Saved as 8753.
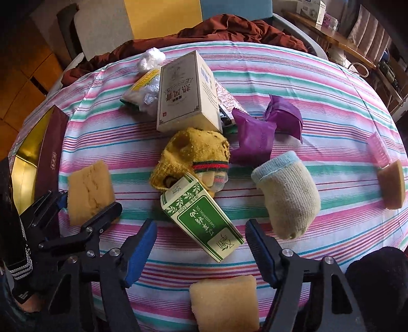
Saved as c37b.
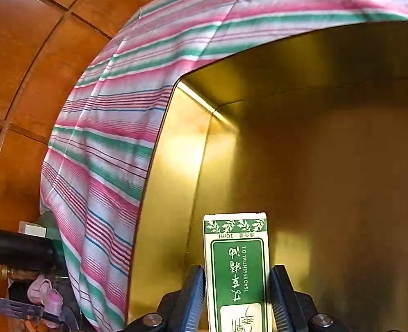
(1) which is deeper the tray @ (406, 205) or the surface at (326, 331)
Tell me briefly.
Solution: The tray @ (406, 205) is farther.
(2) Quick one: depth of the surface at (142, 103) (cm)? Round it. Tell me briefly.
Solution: Estimated at 34 centimeters.
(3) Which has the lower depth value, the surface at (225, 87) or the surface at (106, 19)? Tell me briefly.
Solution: The surface at (225, 87), by the look of it.
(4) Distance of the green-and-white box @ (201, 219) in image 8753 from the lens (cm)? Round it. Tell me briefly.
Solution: Roughly 11 centimeters from the viewpoint.
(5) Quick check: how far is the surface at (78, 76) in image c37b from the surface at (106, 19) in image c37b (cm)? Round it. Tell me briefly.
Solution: Around 23 centimeters.
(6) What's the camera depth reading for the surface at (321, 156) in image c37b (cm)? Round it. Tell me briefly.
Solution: 15 centimeters from the camera.
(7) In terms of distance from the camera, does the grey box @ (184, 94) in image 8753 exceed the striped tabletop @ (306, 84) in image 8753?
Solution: no
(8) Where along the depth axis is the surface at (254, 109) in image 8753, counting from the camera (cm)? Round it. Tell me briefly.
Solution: It's roughly 20 centimeters from the lens.
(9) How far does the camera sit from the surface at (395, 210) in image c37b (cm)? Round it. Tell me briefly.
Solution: It's about 11 centimeters away.
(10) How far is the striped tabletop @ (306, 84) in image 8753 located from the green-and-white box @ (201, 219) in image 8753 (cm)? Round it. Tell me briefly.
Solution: Approximately 31 centimeters.
